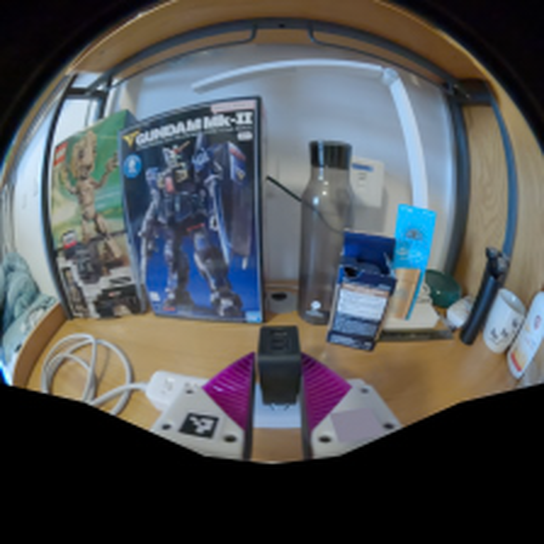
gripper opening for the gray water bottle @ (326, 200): 4.8 cm
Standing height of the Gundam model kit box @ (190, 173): 29.1 cm
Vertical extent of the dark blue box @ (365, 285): 13.9 cm
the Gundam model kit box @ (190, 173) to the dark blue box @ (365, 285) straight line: 23.0 cm
